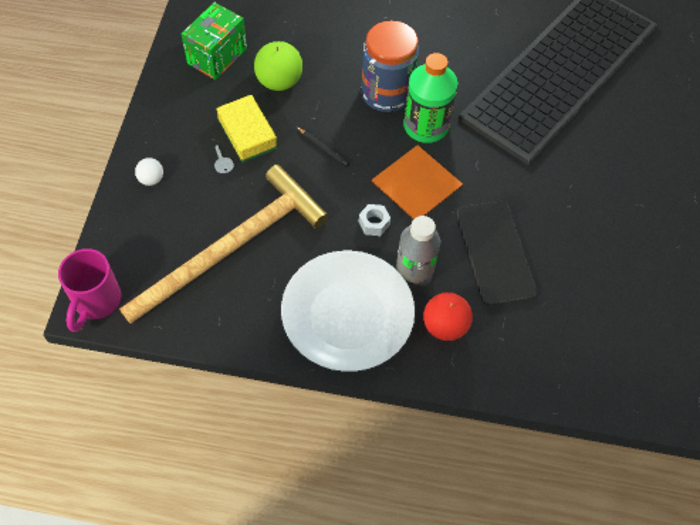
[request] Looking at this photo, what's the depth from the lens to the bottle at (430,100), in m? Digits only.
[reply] 1.23
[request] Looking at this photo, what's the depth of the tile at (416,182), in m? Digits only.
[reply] 1.28
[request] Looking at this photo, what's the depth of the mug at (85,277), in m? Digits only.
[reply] 1.18
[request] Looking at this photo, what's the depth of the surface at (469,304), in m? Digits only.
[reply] 1.19
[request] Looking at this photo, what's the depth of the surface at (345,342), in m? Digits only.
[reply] 1.15
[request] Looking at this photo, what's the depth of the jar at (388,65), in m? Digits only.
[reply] 1.25
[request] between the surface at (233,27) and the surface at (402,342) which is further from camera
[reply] surface at (233,27)
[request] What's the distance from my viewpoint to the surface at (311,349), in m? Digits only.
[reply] 1.13
